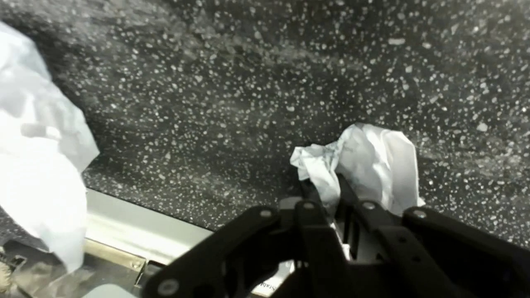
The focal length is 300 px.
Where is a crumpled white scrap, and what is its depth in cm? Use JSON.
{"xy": [380, 161], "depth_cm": 14.9}
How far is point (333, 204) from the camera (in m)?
0.15
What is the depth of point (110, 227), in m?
0.22
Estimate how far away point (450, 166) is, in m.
0.17
